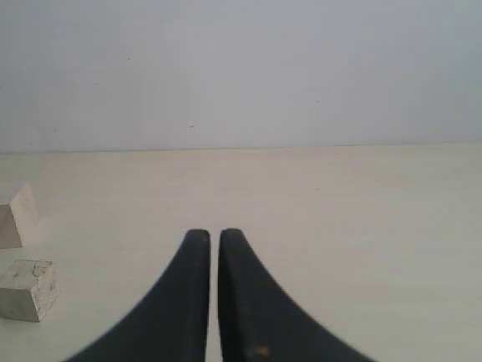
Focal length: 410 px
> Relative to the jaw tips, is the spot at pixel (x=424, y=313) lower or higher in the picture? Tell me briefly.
The spot at pixel (x=424, y=313) is lower in the picture.
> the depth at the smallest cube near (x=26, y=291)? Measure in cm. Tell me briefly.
Estimated at 36.9 centimeters.
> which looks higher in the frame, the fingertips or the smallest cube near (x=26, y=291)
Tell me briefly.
The fingertips are higher in the frame.
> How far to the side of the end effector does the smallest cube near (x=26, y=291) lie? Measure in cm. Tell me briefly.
16.2 centimeters to the left or so.
